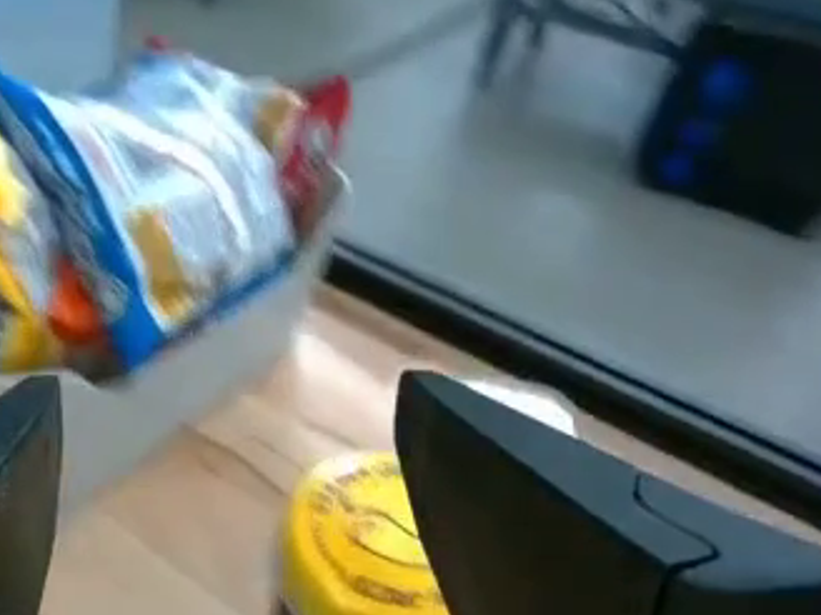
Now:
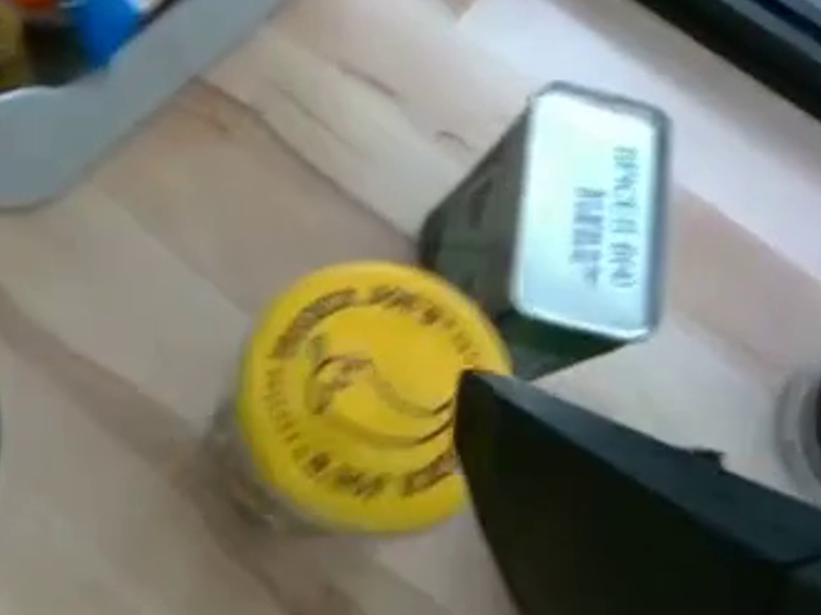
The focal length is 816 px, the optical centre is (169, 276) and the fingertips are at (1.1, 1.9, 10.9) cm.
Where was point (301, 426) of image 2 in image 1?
[344, 557]
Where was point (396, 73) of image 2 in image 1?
[347, 426]
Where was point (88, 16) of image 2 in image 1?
[125, 327]
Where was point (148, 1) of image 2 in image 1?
[167, 326]
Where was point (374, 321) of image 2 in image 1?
[384, 485]
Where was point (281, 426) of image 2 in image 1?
[332, 563]
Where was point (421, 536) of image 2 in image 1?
out of view
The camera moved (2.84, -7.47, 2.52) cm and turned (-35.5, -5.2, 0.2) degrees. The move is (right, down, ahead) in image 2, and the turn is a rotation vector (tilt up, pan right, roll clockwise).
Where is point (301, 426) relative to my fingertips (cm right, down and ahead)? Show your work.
Same point in image 1: (344, 557)
Lens distortion: small
Corrected for the turn = (344, 557) rotated by (35.5, 5.2, -0.2) degrees = (422, 34)
Disparity in y = 34 − 426 = -392 px
Pixels from centre = 34 − 276 = -242 px
Depth = (focal length × move down − pixels from centre × move ahead) / disparity = (816 × (-7.47) − (-242) × 2.52) / (-392) = (-6095.52 − (-609.84)) / (-392) = -5485.68 / (-392) = 14.0 cm
Right of the camera = (x − centre x) × depth / focal length = (301 − 169) × 14.0 / 816 = 2.3 cm
Down from the camera = (y − centre y) × depth / focal length = (426 − 276) × 14.0 / 816 = 2.6 cm
From the fingertips = (right, down, depth) − fingertips = (2.3, 2.6, 14.0) − (1.1, 1.9, 10.9) = (1.2, 0.7, 3.1) cm
Between the fingers? no
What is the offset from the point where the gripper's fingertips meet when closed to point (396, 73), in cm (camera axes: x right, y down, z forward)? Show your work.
Same point in image 1: (347, 426)
Lens distortion: small
Corrected for the turn = (347, 426) rotated by (35.5, 5.2, -0.2) degrees = (448, -110)
Disparity in y = -110 − 73 = -183 px
Pixels from centre = -110 − 276 = -386 px
Depth = (focal length × move down − pixels from centre × move ahead) / disparity = (816 × (-7.47) − (-386) × 2.52) / (-183) = (-6095.52 − (-972.72)) / (-183) = -5122.8 / (-183) = 28.0 cm
Right of the camera = (x − centre x) × depth / focal length = (396 − 169) × 28.0 / 816 = 7.8 cm
Down from the camera = (y − centre y) × depth / focal length = (73 − 276) × 28.0 / 816 = -7.0 cm
From the fingertips = (right, down, depth) − fingertips = (7.8, -7.0, 28.0) − (1.1, 1.9, 10.9) = (6.7, -8.9, 17.1) cm
Between the fingers? no
